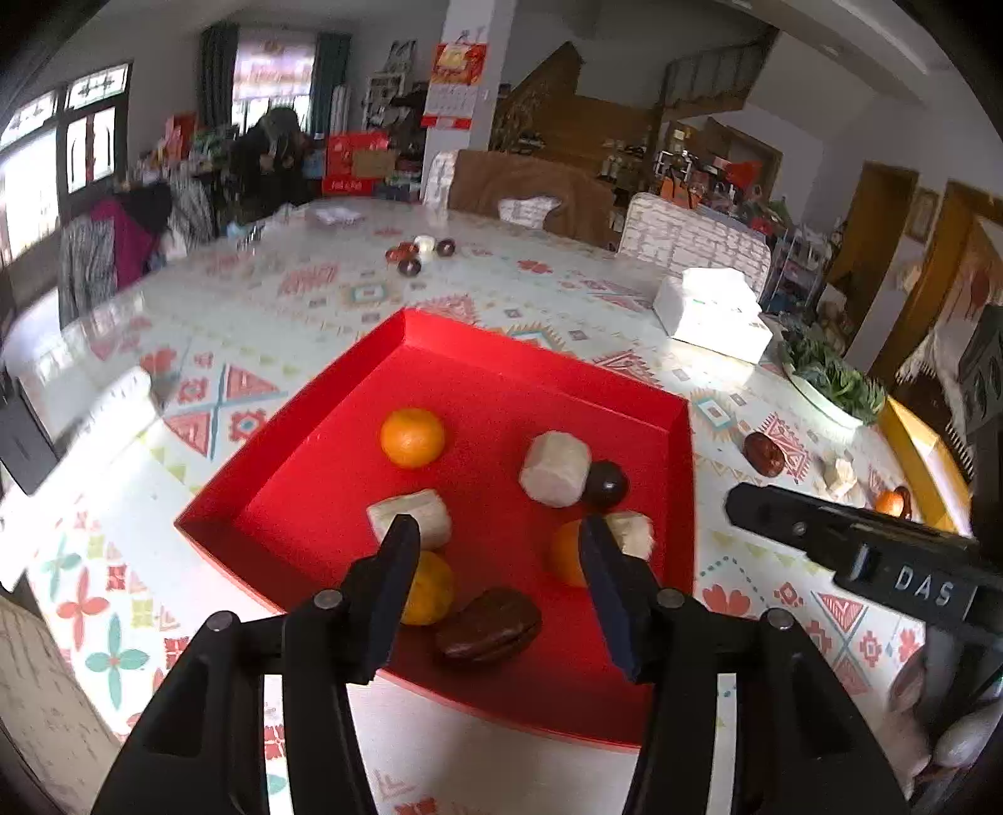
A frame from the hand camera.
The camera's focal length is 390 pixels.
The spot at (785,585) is 0 cm above the table.
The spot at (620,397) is 2 cm above the table.
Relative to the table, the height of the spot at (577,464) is 3 cm.
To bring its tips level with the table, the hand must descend 7 cm.
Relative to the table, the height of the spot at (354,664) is 10 cm.
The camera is 18 cm above the table.
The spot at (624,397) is 2 cm above the table.
